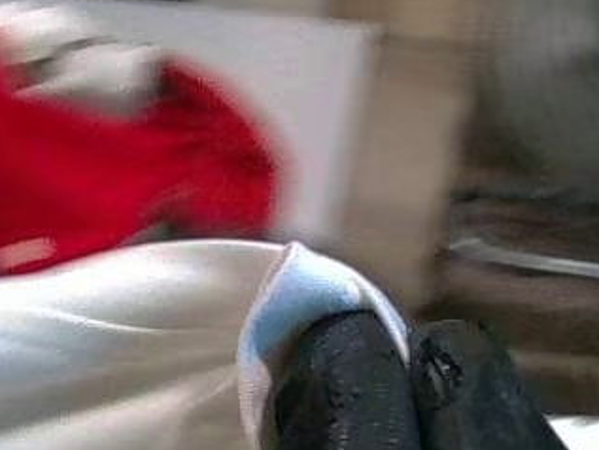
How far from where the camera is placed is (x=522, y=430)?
65mm

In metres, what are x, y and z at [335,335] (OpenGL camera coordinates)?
(0.004, -0.012, -0.083)

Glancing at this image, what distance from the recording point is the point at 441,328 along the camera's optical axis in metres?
0.084

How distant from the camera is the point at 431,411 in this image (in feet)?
0.234

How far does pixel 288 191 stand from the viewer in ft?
1.832

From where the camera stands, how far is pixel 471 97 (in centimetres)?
103.3

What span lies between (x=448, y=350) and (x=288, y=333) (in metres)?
0.021

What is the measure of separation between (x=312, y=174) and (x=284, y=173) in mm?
21

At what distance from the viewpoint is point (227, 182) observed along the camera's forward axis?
1.706ft

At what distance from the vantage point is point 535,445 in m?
0.064

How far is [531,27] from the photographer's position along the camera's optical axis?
0.955m

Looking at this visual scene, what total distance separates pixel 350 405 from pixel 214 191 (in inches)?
17.16

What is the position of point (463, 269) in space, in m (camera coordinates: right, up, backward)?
(0.218, -0.061, -1.009)

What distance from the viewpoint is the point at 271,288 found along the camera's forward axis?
9.4cm

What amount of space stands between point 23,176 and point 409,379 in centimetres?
31.6

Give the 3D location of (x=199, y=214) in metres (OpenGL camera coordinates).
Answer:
(-0.061, 0.005, -0.467)
